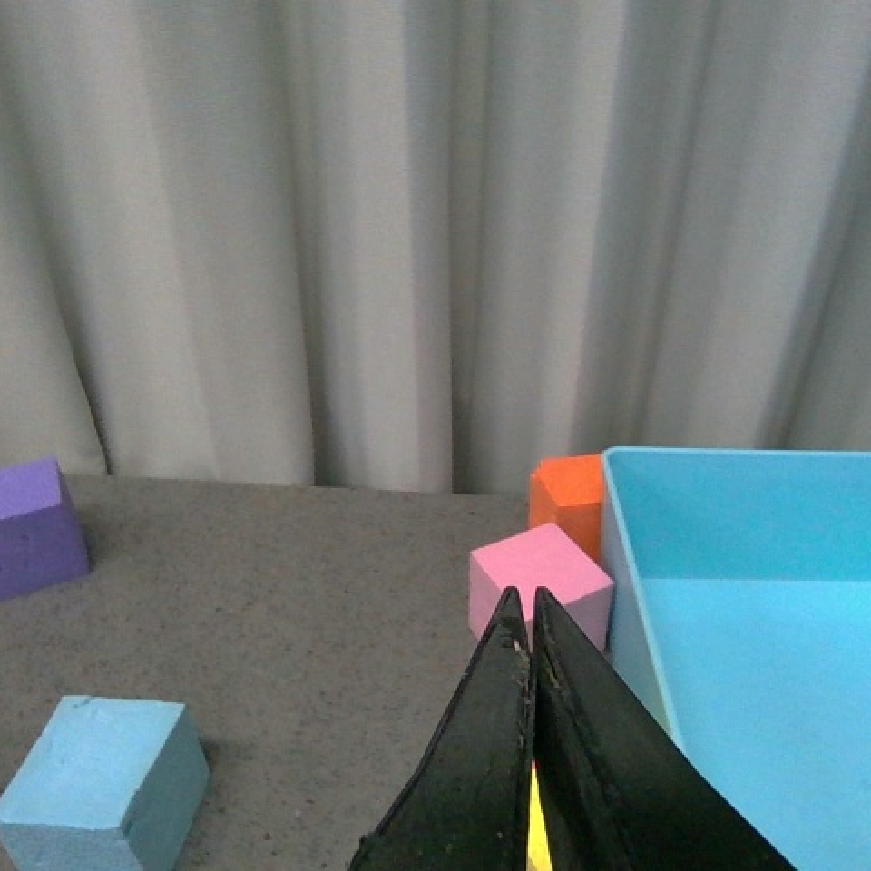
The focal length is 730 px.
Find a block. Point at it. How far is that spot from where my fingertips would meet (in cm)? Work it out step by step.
Where the fingertips would meet: at (506, 606), depth ~ 10.0 cm
Block: at (107, 790), depth ~ 29.3 cm
Ahead = object depth - fingertip depth = 29.3 - 10.0 = 19.3 cm
Right of the fingertips ~ -14.7 cm
Down from the fingertips ~ 11.9 cm
Straight-line distance = sqrt(ahead**2 + right**2 + down**2) = sqrt(19.3**2 + (-14.7)**2 + 11.9**2) = 27.0 cm
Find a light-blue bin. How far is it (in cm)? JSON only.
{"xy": [821, 617], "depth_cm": 45.8}
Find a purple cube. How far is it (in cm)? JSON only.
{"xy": [19, 527], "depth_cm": 44.9}
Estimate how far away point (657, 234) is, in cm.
52.4
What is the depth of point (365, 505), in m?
0.560
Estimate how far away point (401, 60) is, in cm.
41.2
